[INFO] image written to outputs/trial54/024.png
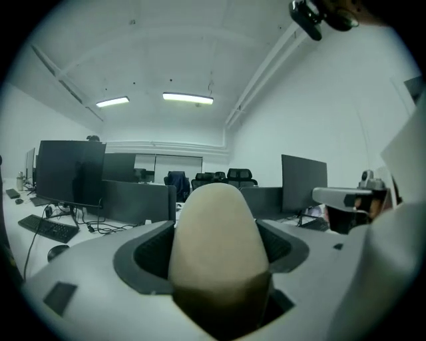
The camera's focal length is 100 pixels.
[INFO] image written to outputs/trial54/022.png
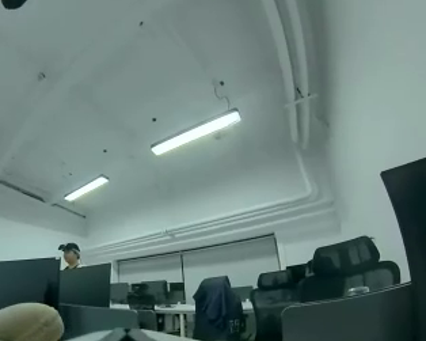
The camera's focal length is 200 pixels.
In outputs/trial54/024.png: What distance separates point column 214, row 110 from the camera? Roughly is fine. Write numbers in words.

three hundred centimetres

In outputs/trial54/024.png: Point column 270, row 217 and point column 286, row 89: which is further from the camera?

point column 286, row 89

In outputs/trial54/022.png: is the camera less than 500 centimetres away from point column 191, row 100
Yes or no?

yes

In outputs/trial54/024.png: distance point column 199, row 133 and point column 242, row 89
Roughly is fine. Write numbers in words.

one hundred ninety-six centimetres

